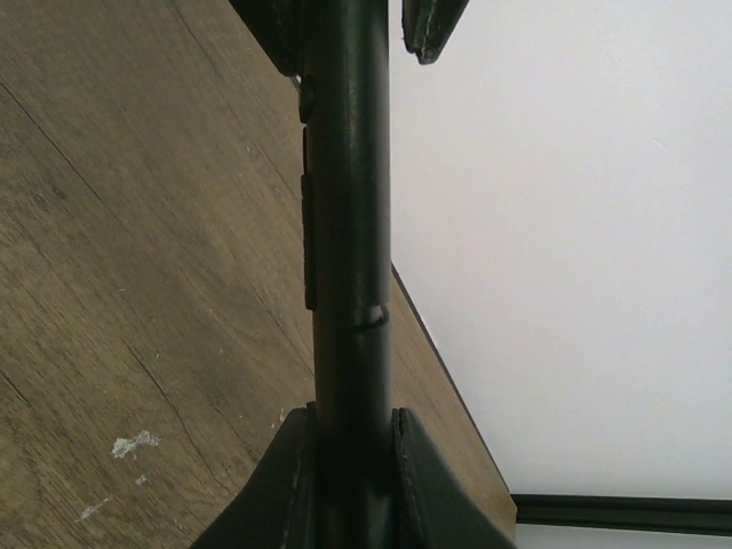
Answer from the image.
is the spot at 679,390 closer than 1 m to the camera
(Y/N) Y.
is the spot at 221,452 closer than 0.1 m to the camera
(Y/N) N.
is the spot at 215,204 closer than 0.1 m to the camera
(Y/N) N.
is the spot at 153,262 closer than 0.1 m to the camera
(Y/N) N.
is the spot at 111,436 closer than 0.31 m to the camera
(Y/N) Y.
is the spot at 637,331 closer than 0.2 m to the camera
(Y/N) N.
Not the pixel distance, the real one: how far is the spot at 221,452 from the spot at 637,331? 0.417 m.
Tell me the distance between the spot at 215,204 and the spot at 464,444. 0.395 m.
